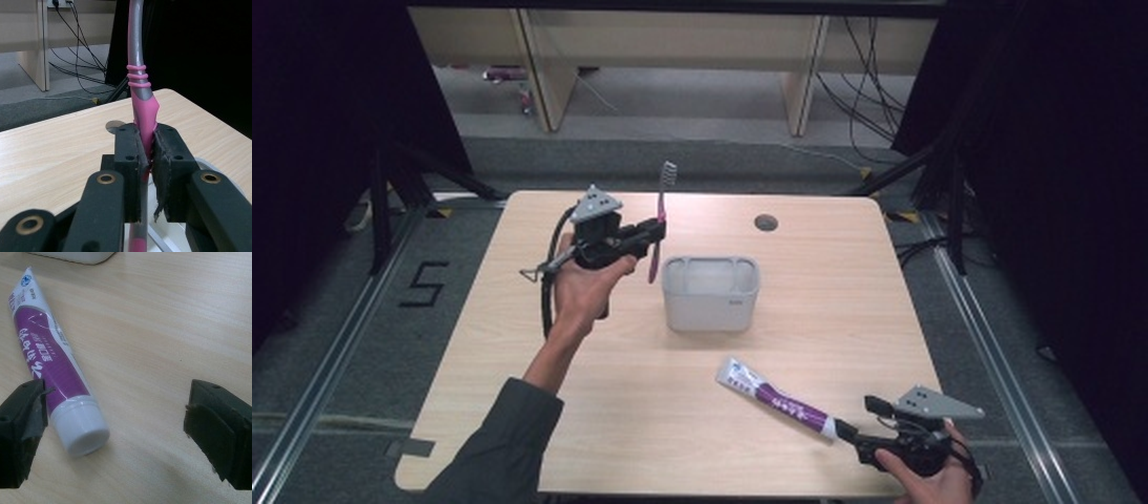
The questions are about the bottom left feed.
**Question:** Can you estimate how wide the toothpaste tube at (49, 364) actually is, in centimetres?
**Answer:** 3.1 cm

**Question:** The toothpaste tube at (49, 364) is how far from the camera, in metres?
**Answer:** 0.147 m

